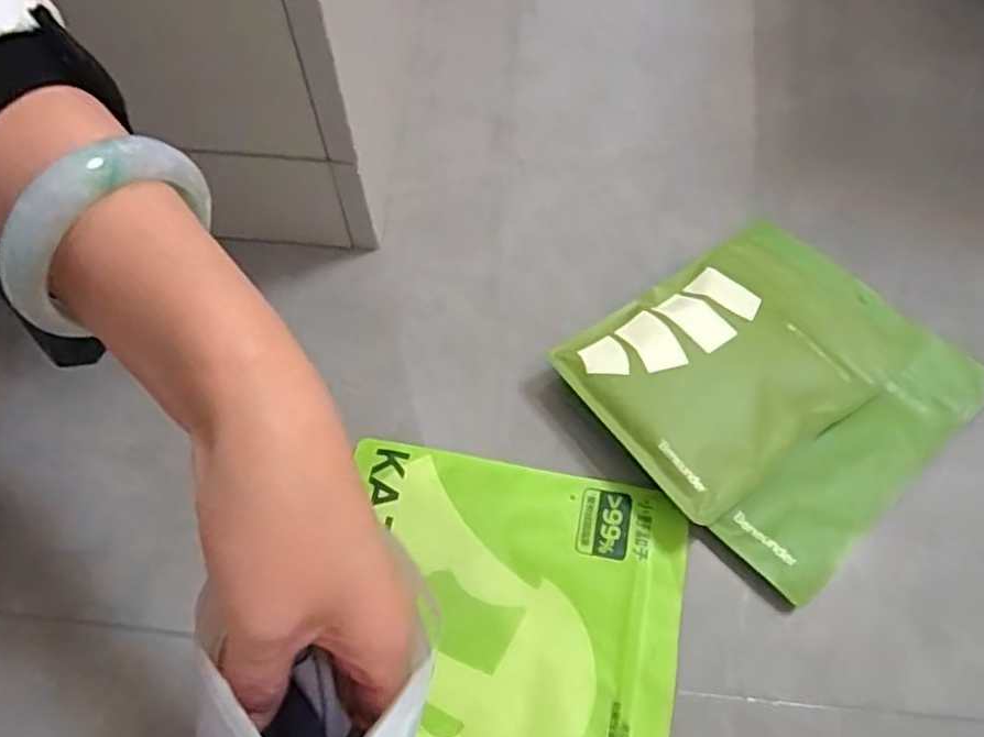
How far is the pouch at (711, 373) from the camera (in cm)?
46.2
